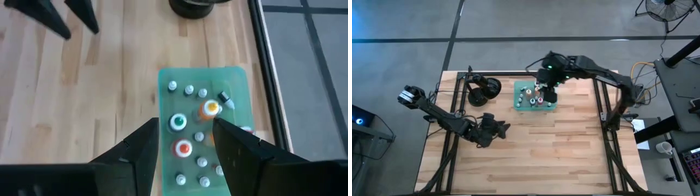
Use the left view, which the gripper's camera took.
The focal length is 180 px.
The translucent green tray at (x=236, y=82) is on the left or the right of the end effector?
Right
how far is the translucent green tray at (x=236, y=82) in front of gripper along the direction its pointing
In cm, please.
32.9 cm
